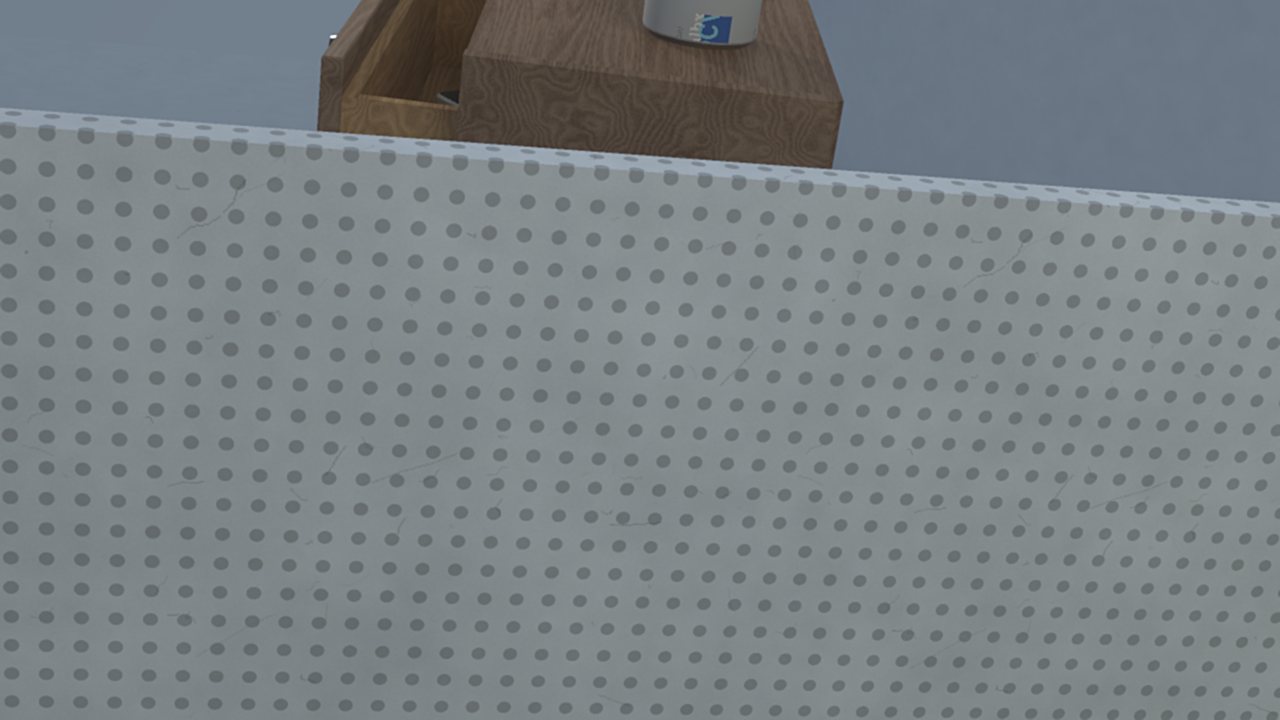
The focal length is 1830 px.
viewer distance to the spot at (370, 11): 107 centimeters
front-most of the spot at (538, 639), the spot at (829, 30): the spot at (538, 639)
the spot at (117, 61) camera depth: 543 centimeters
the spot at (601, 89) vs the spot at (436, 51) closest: the spot at (601, 89)
